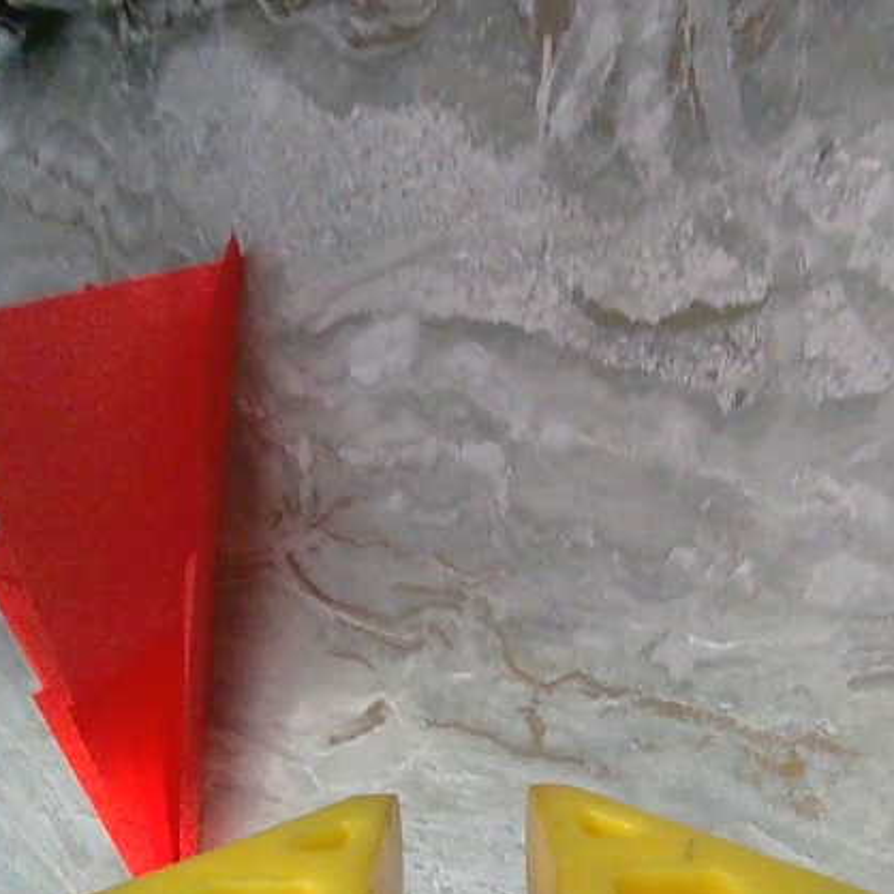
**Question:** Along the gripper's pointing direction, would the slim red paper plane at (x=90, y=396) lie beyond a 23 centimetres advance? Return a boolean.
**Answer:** False

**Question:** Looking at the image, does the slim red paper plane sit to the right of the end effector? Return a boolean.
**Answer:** False

